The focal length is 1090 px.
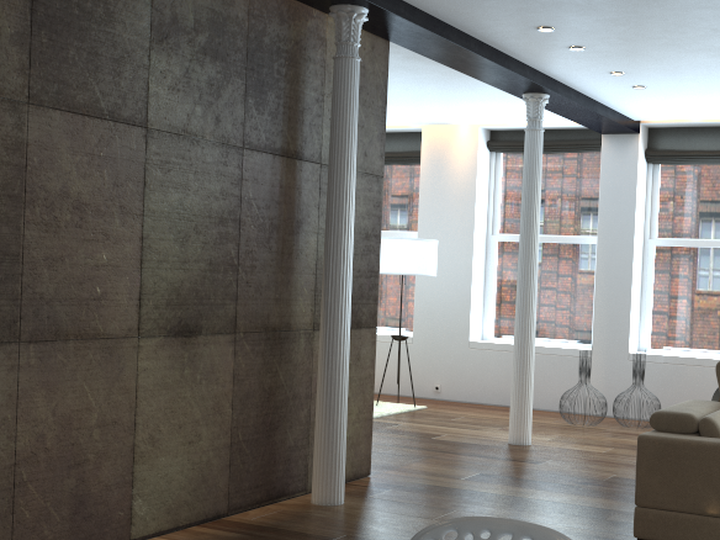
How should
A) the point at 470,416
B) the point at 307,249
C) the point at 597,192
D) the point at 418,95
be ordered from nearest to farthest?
the point at 307,249 → the point at 418,95 → the point at 470,416 → the point at 597,192

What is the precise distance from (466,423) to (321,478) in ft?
13.0

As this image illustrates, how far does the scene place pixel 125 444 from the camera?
17.4ft

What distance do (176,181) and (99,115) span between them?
0.60 metres

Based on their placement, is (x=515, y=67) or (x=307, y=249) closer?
(x=307, y=249)

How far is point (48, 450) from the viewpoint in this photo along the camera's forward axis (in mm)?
4904

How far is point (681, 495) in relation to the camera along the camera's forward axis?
17.8ft

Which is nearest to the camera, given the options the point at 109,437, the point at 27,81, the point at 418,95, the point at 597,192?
the point at 27,81

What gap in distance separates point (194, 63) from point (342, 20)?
1.12 m

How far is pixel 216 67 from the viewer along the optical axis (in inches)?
228

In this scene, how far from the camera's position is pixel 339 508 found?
6.30 metres

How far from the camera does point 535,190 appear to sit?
8915 millimetres

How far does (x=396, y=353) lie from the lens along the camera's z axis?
1225 cm

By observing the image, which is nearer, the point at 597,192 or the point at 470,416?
the point at 470,416

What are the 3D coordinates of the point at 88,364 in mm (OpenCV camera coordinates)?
(-1227, 430, 5090)

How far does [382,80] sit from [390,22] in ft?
1.97

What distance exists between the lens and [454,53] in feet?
24.7

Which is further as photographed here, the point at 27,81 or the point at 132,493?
the point at 132,493

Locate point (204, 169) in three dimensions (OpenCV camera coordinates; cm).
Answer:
(-80, -51, 574)

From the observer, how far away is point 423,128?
39.8 ft

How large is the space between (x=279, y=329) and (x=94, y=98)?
6.08 feet

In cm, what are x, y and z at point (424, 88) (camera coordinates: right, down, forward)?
(57, -159, 958)

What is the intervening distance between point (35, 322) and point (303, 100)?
233 centimetres
